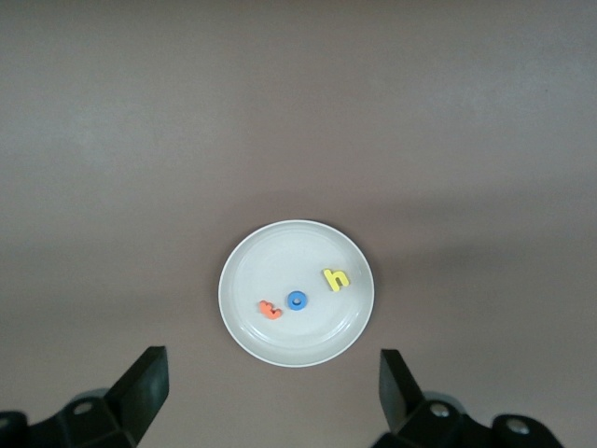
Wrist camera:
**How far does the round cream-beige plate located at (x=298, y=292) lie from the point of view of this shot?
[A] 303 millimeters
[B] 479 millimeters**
[B]

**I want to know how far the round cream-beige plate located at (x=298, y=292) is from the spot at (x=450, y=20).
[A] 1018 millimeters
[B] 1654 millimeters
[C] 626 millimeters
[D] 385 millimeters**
[D]

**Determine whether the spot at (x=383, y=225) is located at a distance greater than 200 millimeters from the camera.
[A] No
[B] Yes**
[B]

